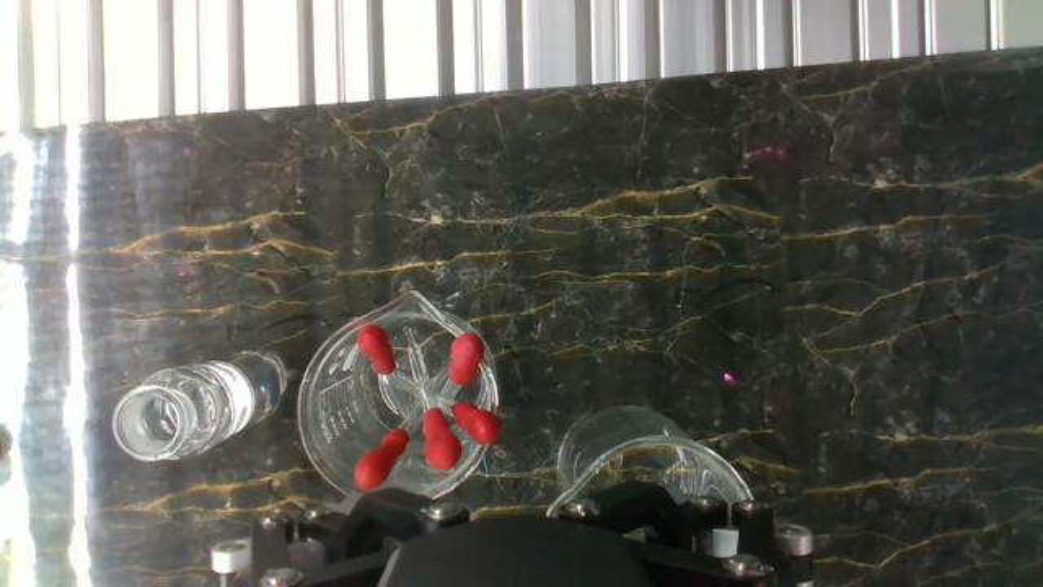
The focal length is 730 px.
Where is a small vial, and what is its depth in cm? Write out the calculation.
Pixel: (198, 401)
Endpoints: (112, 426), (283, 391)
Span in the image = √((283 - 112)² + (426 - 391)²) = 175 px
True span ≈ 9.3 cm
Distance = focal length · true span / span in the image = 730 · 9.3 / 175 = 38.8 cm
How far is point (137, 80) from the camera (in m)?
0.42
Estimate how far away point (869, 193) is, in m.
0.43
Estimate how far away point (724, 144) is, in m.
0.42
